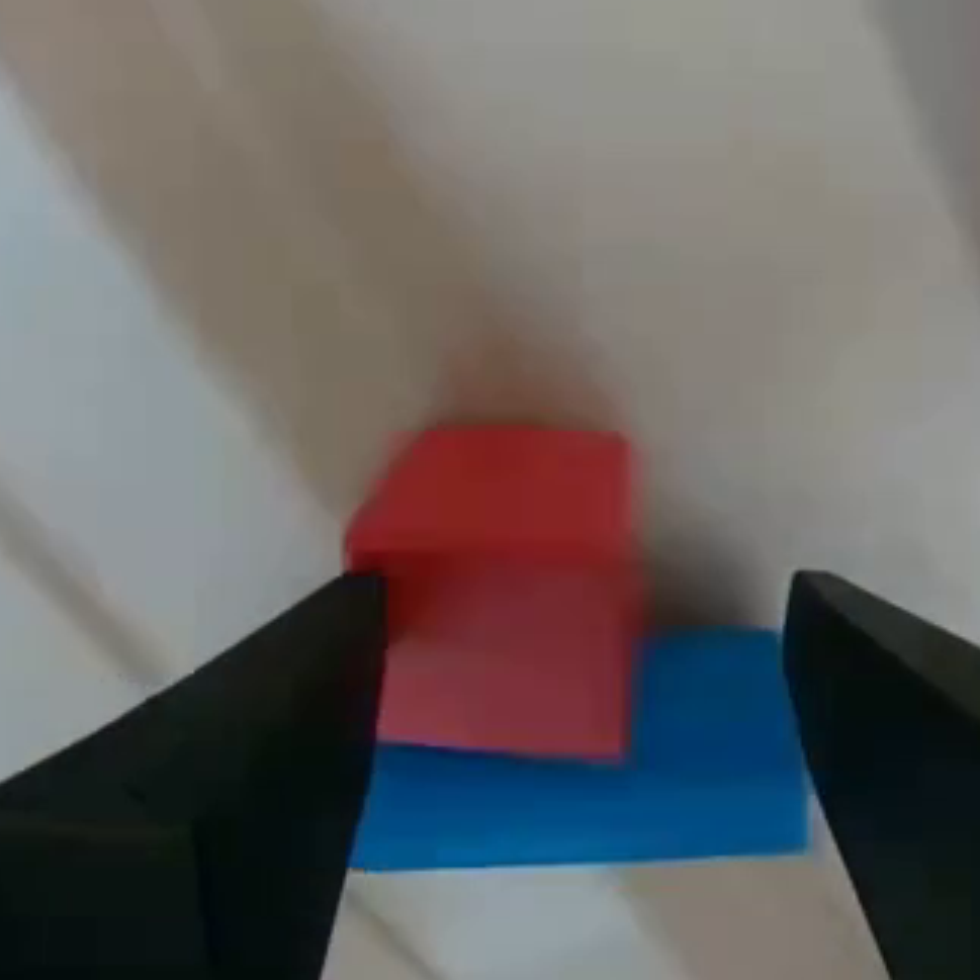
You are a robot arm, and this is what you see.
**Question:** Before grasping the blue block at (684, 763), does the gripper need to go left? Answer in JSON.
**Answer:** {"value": false}

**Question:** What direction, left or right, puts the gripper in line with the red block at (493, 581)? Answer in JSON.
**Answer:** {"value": "left"}

